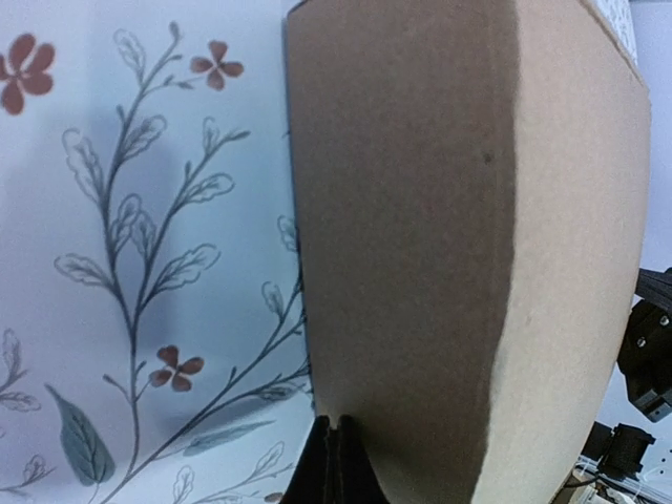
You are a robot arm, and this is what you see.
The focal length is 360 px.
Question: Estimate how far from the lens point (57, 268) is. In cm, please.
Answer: 6.2

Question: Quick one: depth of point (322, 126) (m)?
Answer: 0.075

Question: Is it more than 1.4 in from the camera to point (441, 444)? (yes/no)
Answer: Yes

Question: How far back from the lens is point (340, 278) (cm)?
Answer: 8.1

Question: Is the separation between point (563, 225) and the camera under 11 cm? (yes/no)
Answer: Yes

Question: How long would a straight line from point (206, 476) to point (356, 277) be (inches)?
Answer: 3.2

